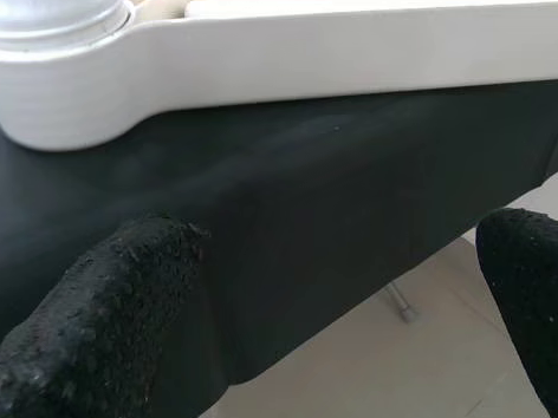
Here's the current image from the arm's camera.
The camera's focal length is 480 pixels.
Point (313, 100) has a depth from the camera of 19.2 cm.
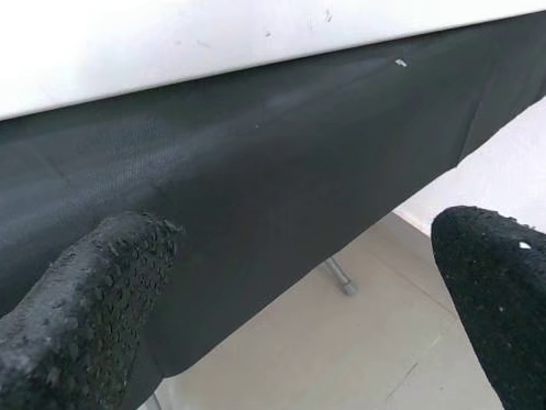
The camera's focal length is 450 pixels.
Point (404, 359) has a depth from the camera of 85.0 cm.
